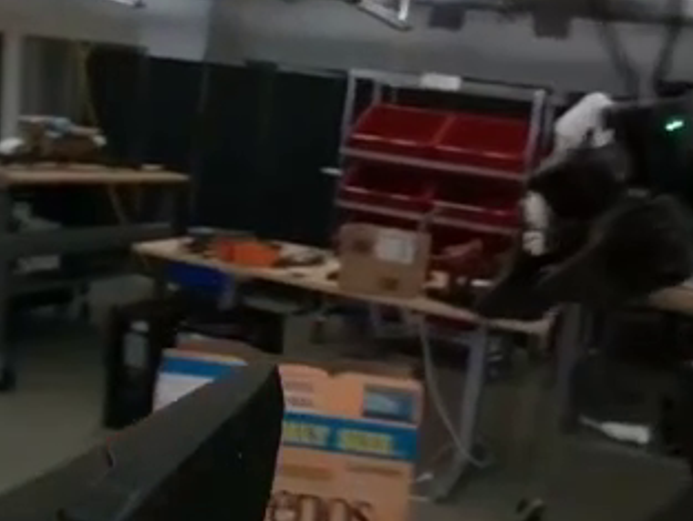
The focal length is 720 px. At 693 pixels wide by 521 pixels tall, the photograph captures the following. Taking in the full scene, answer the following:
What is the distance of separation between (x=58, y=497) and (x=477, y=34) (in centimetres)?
501.7

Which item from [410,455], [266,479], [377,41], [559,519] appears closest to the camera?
[266,479]

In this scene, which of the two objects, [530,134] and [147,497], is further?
[530,134]

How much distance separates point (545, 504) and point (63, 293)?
2.785m

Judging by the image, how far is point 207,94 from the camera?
5069 mm

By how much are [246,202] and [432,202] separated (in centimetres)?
133.0

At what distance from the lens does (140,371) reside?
10.571 feet

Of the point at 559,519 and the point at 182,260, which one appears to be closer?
the point at 559,519

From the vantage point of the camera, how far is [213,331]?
311.0cm

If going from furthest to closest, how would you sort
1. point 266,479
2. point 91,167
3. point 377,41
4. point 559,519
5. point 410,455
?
point 377,41 > point 91,167 > point 559,519 > point 410,455 > point 266,479

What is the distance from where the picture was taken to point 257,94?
4.975 meters

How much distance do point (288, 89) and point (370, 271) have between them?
7.846 feet

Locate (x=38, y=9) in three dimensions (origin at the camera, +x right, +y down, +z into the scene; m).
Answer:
(-2.171, -1.780, 5.398)

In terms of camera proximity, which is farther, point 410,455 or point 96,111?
point 96,111

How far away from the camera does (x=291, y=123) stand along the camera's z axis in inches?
193.29

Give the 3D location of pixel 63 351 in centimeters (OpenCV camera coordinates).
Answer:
(-153.7, 50.0, 411.0)

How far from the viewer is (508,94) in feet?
14.587

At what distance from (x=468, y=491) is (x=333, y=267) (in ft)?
3.675

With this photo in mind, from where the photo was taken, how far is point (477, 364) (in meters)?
2.970

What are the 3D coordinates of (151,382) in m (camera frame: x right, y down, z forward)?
(-0.834, 0.530, 3.212)

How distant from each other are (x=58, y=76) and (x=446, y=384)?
3.536 meters

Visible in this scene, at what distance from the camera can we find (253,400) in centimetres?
9.3

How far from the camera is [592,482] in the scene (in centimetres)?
309.7
